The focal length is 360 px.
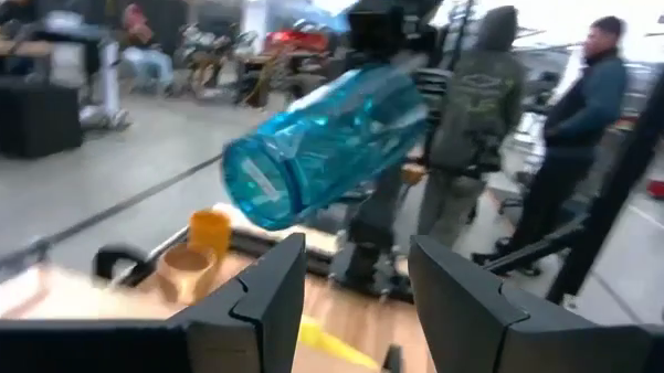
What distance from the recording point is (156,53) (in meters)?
4.882

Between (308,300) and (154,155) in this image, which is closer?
(308,300)

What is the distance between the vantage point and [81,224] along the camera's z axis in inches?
89.47

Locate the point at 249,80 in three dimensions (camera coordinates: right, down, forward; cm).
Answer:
(-121.9, -156.7, 525.7)

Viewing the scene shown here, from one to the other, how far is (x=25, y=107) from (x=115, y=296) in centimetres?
330.4

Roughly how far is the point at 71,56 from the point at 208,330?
4.548m

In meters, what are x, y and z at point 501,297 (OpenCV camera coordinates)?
(0.031, 0.021, 0.066)

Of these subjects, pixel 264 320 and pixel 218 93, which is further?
pixel 218 93

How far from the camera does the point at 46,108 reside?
9.606 feet

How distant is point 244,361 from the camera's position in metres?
0.053

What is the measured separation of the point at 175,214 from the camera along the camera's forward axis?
103.45 inches

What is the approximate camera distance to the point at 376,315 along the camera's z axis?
65.9 centimetres

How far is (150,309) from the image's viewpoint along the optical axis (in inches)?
14.77

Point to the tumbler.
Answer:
[328, 142]

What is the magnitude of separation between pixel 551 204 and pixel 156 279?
2.571 meters

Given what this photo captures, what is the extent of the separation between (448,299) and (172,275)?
1.893 ft

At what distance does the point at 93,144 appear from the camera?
11.668 feet
